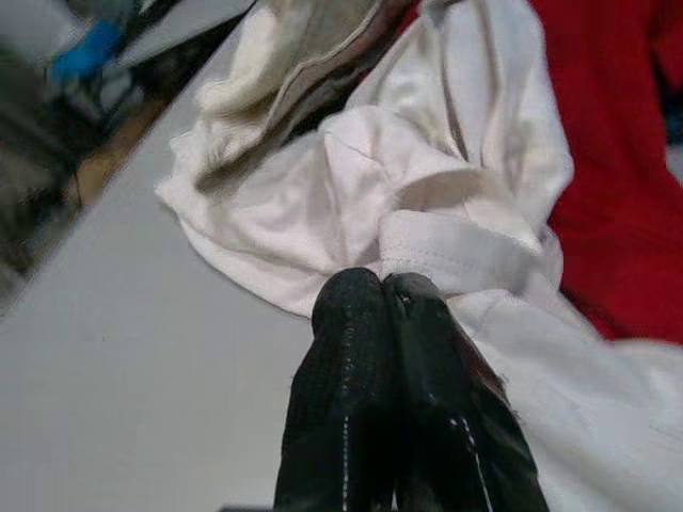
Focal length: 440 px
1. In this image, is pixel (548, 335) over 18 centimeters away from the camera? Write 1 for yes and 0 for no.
0
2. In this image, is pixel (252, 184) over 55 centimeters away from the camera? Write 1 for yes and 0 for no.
0
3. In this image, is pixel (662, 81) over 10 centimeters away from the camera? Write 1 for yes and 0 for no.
1
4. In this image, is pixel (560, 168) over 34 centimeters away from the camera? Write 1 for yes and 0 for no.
0
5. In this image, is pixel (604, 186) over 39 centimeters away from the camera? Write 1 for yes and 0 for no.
0
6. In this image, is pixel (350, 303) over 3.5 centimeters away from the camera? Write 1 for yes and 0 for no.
1
